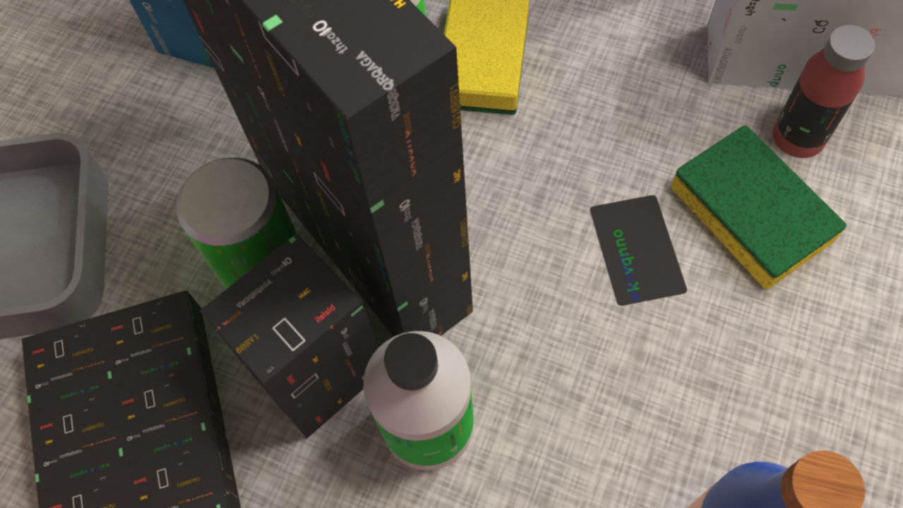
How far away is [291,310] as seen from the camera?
0.529 meters

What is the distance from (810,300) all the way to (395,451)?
326 millimetres

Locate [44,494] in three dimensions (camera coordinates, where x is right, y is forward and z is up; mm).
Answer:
(-270, 587, -160)

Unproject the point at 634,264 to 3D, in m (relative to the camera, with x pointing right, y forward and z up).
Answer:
(0.140, 0.675, -0.008)

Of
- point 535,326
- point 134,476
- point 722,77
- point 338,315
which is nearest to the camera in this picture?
point 338,315

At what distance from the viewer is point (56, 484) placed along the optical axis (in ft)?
1.933

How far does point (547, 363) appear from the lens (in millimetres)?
646

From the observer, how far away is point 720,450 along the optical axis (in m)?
0.613

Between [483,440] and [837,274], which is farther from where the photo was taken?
[837,274]

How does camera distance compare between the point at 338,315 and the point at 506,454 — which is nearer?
the point at 338,315

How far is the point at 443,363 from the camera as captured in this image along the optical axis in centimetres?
51.9

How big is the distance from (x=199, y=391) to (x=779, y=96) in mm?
515

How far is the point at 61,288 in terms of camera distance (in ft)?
2.250

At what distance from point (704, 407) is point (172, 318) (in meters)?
0.385

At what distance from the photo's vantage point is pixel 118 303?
682 mm

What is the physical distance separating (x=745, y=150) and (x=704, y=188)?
48 millimetres

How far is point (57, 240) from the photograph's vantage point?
2.311 ft
